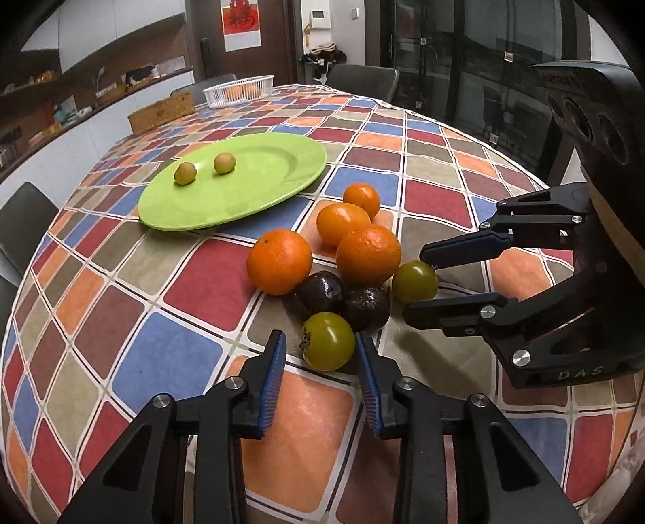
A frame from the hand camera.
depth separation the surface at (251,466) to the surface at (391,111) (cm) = 42
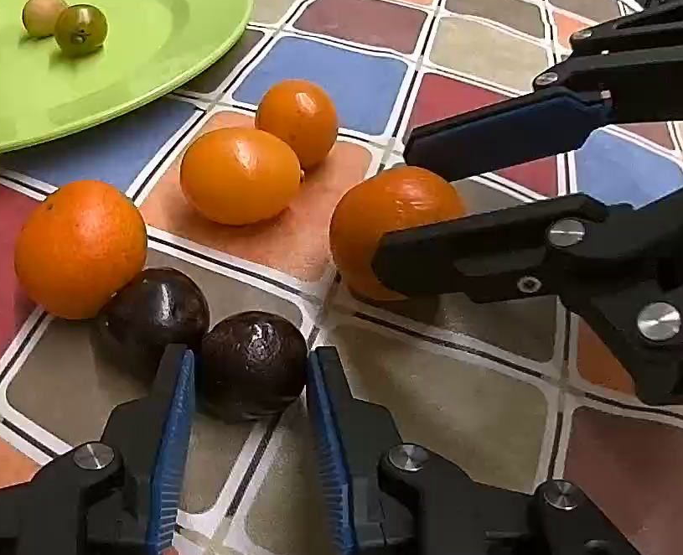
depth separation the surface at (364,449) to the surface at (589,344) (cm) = 7
